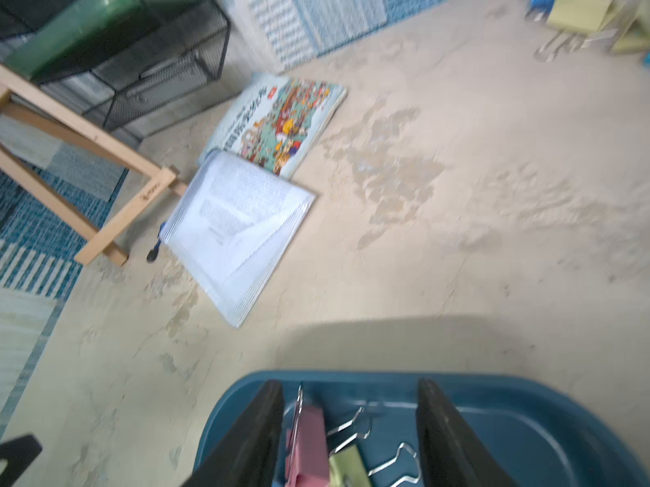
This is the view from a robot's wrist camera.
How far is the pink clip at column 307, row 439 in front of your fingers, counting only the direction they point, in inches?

Approximately 2.0in.

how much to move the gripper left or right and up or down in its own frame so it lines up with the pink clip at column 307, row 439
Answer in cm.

3.1cm to the left, 11.6cm down.

